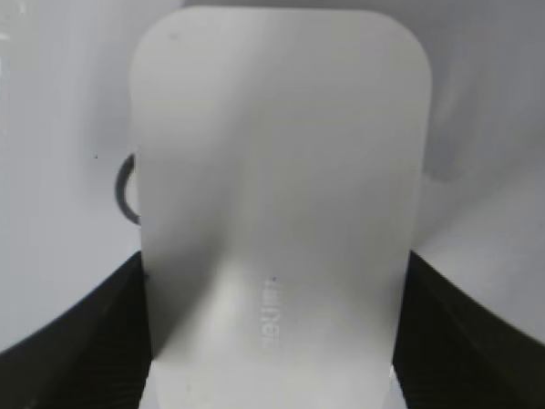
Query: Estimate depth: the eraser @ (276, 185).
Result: 0.101 m
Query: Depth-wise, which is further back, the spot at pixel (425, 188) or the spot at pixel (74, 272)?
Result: the spot at pixel (74, 272)
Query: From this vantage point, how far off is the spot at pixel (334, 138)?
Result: 0.098 m
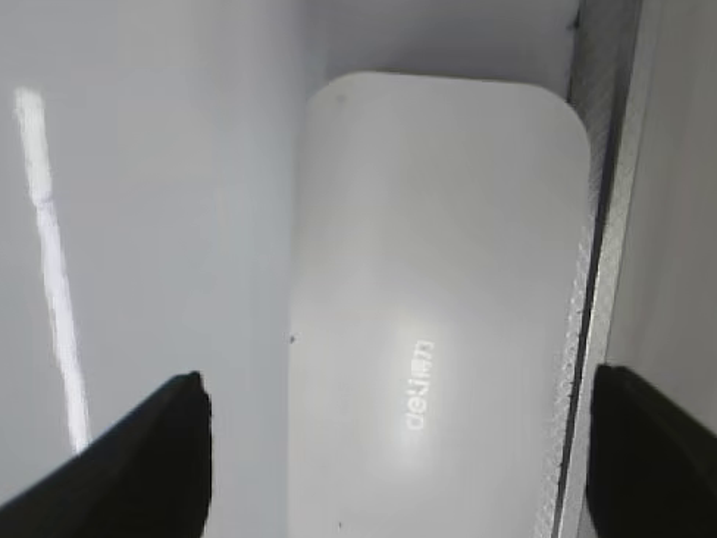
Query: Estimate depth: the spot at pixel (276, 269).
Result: 0.201 m
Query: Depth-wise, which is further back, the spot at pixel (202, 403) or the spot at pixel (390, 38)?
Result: the spot at pixel (390, 38)
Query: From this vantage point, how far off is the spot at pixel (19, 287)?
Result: 0.217 m
